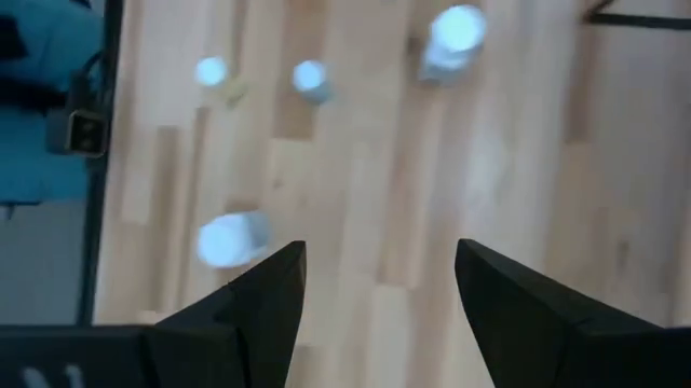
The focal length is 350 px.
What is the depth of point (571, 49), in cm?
36.8
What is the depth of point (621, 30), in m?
0.365
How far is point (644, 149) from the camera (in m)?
0.366
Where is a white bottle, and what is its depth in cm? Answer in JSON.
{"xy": [459, 26], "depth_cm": 29.2}
